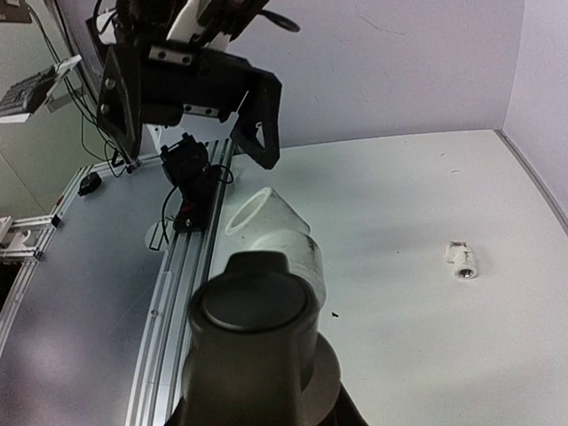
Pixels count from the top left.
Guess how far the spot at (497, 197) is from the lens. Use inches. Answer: 20.2 inches.
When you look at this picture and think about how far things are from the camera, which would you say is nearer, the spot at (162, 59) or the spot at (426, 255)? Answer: The spot at (162, 59).
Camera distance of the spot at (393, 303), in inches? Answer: 16.7 inches.
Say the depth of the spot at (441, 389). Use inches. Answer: 12.7 inches.
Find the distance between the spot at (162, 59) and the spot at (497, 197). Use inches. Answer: 24.6 inches.
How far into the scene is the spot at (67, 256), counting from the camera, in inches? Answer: 24.6 inches.
